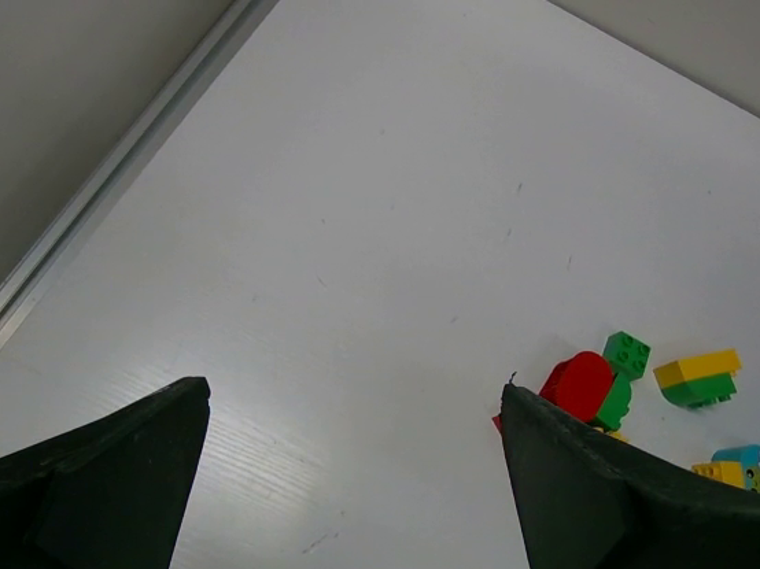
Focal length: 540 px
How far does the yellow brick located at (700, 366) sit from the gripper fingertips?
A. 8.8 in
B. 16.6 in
B. 16.6 in

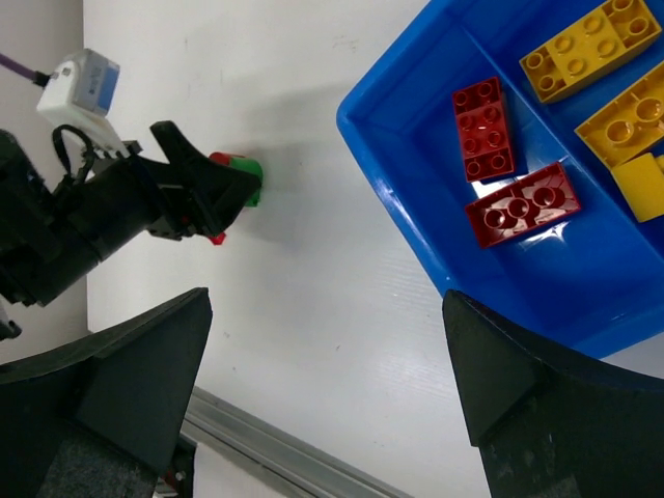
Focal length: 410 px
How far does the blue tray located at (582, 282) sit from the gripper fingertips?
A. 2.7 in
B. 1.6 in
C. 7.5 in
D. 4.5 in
C. 7.5 in

